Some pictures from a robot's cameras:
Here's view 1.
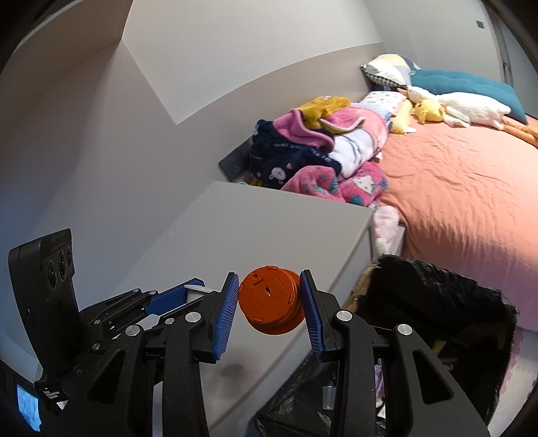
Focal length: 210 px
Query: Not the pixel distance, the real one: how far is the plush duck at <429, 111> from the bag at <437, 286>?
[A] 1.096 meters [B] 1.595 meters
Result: [A]
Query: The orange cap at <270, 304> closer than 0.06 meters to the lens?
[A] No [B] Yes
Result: [A]
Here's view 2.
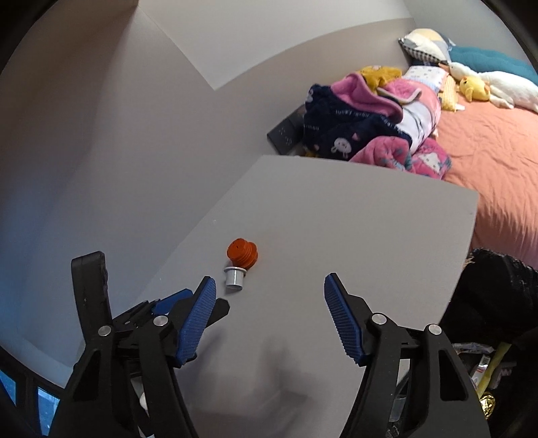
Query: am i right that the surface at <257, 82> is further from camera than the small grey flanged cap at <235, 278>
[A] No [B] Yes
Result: [B]
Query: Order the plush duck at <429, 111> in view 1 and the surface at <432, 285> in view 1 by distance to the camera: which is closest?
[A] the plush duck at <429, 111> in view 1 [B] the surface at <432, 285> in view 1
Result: [B]
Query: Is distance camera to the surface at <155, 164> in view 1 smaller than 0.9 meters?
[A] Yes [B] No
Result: [A]
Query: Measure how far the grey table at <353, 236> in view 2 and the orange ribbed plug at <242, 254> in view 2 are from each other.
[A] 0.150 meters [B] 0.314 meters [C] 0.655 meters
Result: [A]
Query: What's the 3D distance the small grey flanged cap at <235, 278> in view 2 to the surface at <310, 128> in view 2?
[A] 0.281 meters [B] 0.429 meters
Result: [B]
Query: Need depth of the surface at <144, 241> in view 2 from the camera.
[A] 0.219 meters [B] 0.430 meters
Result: [B]
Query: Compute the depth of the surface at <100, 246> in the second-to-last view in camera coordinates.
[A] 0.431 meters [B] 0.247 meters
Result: [A]
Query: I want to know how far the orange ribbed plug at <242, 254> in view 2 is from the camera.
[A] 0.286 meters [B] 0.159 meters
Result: [A]
